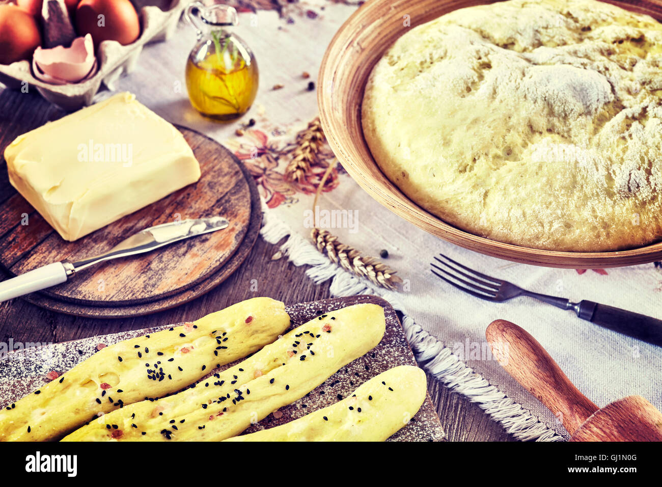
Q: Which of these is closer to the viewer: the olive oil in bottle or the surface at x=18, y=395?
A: the surface at x=18, y=395
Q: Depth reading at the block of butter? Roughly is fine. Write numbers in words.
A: five hundred twenty millimetres
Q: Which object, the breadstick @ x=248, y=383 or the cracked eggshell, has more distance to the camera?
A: the cracked eggshell
